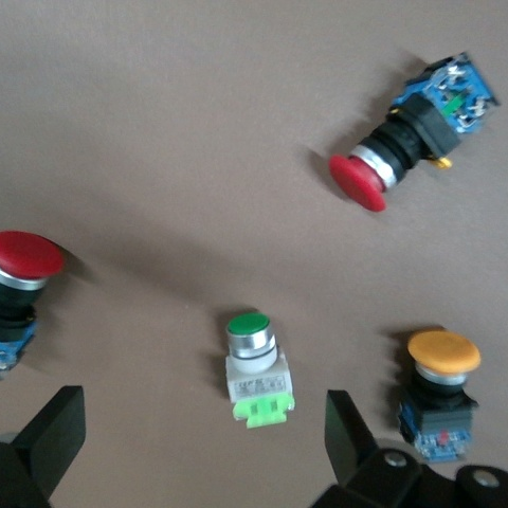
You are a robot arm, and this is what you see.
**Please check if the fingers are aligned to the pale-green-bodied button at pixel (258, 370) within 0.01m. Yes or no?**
no

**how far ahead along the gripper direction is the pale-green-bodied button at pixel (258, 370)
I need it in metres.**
about 0.069m

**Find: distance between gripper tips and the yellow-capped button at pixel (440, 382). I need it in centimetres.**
about 15.2cm

